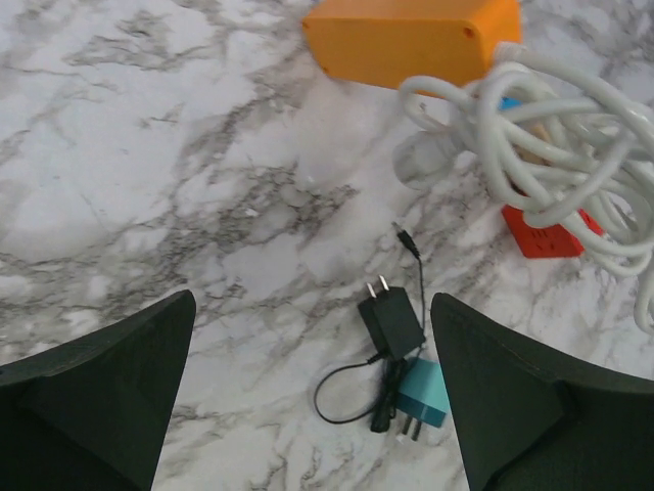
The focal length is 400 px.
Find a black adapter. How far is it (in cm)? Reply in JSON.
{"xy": [386, 312], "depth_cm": 30.9}
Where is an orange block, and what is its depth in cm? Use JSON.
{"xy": [380, 43], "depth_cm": 25.2}
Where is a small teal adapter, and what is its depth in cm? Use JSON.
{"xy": [423, 401], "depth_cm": 30.2}
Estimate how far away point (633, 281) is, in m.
0.462
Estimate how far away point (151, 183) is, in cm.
27.3
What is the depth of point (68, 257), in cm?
25.2
